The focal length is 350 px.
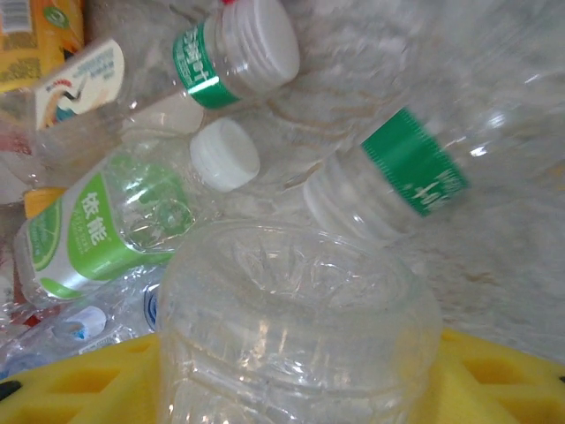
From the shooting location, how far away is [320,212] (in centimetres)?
12.6

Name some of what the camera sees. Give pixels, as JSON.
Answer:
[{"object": "clear ribbed bottle", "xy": [301, 301]}]

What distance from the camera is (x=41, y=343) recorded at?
0.893 feet

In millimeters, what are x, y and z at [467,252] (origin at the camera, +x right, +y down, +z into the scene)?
(75, 16, 140)

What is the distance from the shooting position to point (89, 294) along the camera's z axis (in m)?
0.213

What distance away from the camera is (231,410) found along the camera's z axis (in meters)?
0.063

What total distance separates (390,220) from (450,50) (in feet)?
0.282

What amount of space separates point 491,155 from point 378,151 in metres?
0.058

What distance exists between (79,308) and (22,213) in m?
0.109

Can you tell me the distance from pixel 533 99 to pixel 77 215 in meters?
0.213

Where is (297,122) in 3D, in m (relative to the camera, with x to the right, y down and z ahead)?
(0.007, -0.047, 0.182)

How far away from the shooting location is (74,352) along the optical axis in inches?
10.27

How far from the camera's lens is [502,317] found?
133mm

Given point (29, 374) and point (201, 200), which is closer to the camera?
point (29, 374)

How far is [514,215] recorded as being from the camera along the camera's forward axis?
0.436 feet

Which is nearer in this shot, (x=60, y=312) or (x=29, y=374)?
(x=29, y=374)

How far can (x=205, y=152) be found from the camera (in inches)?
6.08

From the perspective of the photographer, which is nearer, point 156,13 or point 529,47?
point 529,47
